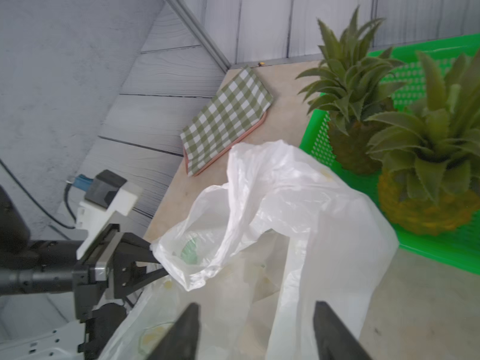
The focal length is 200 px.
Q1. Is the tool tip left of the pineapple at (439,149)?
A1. yes

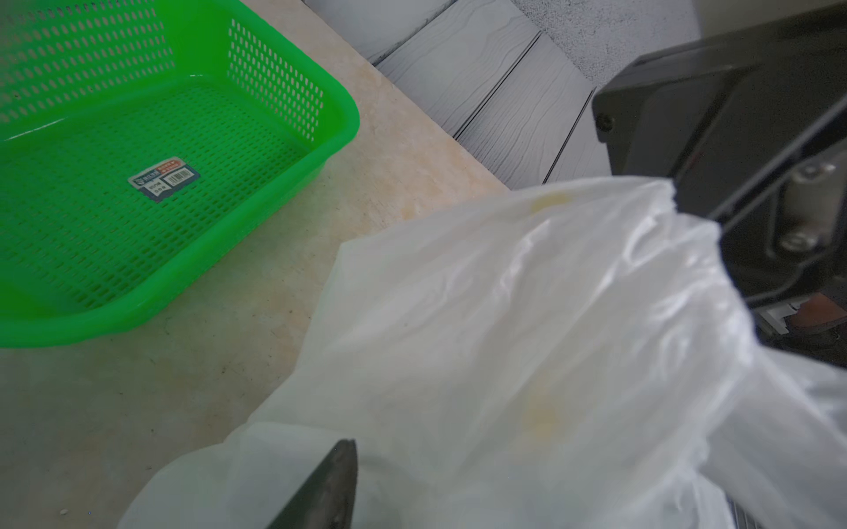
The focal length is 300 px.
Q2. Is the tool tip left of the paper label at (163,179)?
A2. no

